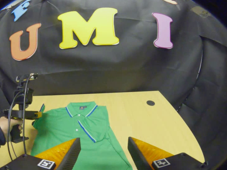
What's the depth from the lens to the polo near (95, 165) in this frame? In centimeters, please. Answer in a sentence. The camera is separated from the polo near (95, 165) by 22.3 centimeters.
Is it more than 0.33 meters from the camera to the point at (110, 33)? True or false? true
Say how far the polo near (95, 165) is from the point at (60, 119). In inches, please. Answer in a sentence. The vector from the polo near (95, 165) to the point at (60, 119) has a length of 12.2 inches.
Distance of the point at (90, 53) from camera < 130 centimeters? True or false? true
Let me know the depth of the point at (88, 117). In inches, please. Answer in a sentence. Measured from the camera, the point at (88, 117) is 18.0 inches away.
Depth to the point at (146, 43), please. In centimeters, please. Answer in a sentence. Seen from the camera, the point at (146, 43) lies at a depth of 54.3 centimeters.
